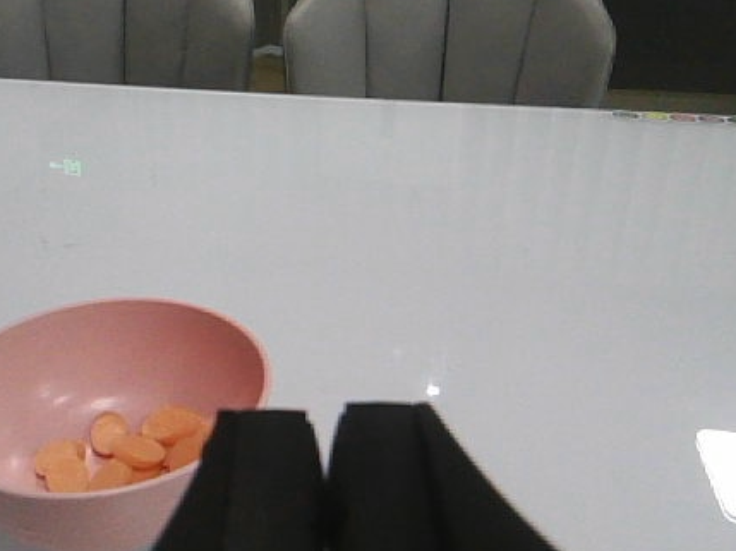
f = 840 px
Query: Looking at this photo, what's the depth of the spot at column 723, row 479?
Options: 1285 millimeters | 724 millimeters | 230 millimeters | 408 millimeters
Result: 408 millimeters
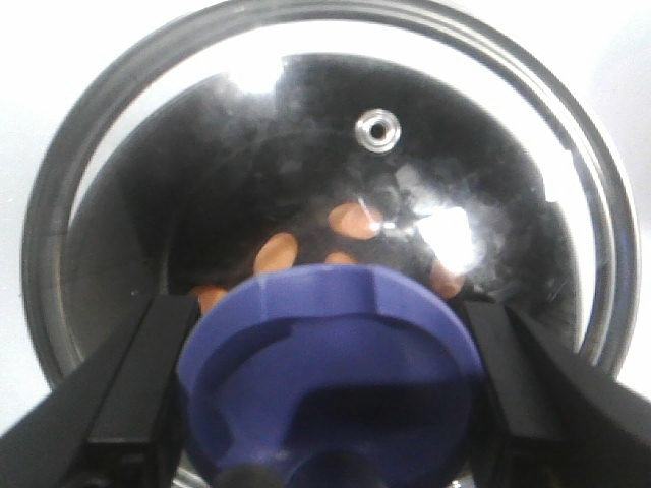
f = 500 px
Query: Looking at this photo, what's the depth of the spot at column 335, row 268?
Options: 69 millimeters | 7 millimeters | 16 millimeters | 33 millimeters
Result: 69 millimeters
